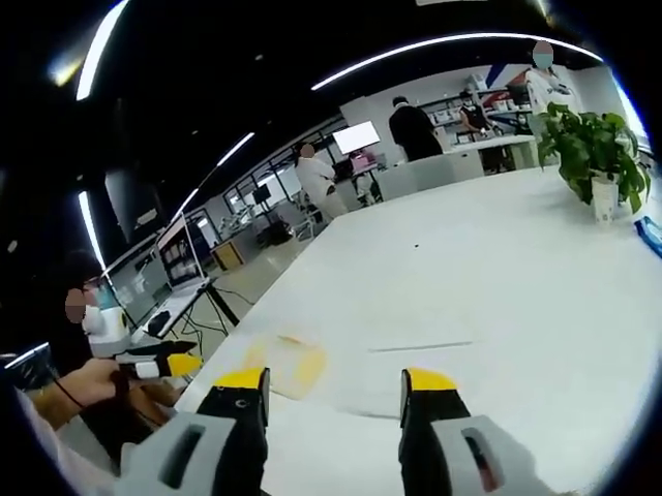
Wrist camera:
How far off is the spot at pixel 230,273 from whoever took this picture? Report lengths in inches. 170.7
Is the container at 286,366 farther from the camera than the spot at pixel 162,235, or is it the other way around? spot at pixel 162,235
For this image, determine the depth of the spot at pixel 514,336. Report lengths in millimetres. 205
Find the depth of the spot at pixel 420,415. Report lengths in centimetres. 6.1
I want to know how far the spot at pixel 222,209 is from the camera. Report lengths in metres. 5.043
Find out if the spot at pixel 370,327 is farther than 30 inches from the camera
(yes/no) No.
